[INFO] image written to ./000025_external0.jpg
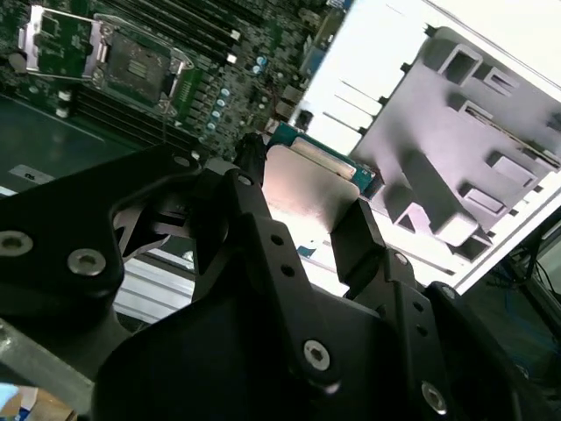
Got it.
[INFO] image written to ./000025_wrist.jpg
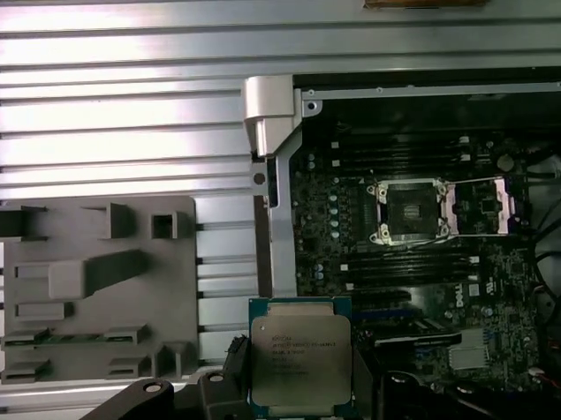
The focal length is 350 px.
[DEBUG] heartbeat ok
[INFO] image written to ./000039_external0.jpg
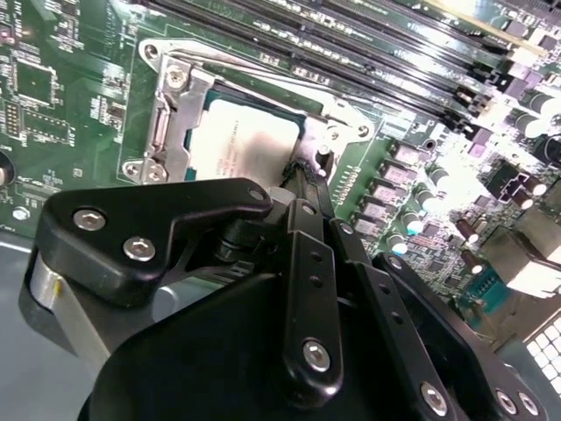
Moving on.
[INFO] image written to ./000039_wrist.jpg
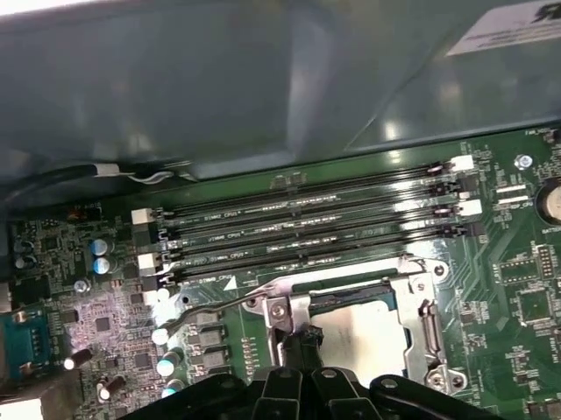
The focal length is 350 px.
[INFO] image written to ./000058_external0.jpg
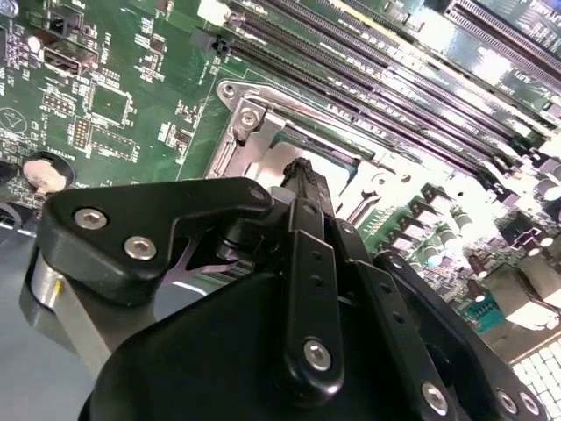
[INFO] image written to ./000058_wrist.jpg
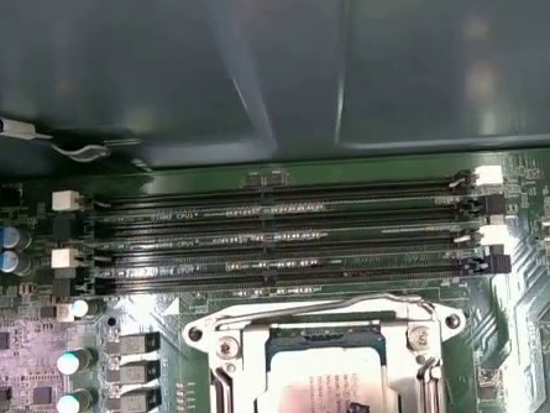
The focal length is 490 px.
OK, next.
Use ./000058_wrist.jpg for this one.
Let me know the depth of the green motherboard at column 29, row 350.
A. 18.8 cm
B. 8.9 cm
A. 18.8 cm
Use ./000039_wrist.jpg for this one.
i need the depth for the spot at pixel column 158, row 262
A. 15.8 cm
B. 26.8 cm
A. 15.8 cm
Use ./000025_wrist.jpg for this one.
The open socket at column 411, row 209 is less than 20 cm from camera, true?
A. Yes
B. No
B. No
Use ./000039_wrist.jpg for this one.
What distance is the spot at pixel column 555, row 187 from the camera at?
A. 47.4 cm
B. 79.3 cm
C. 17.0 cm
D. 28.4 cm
C. 17.0 cm
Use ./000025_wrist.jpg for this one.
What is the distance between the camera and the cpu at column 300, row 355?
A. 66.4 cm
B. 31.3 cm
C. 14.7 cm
C. 14.7 cm
